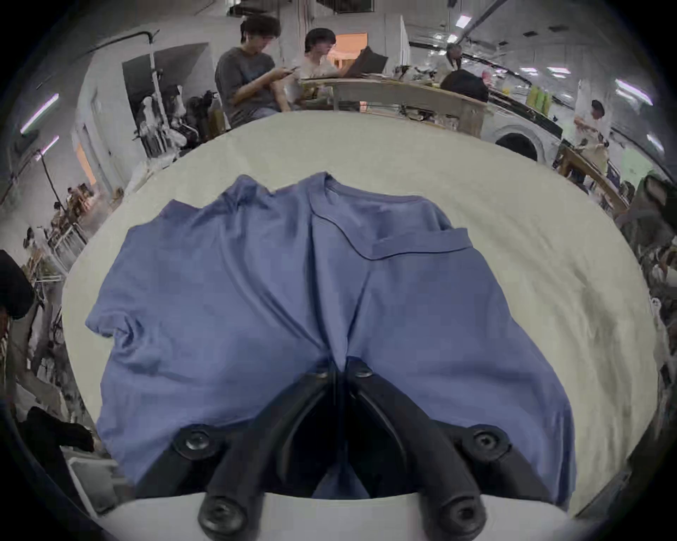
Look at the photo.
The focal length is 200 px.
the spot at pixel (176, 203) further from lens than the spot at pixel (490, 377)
Yes
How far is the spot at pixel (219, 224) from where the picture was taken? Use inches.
6.5
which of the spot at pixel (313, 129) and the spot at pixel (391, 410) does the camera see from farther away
spot at pixel (313, 129)
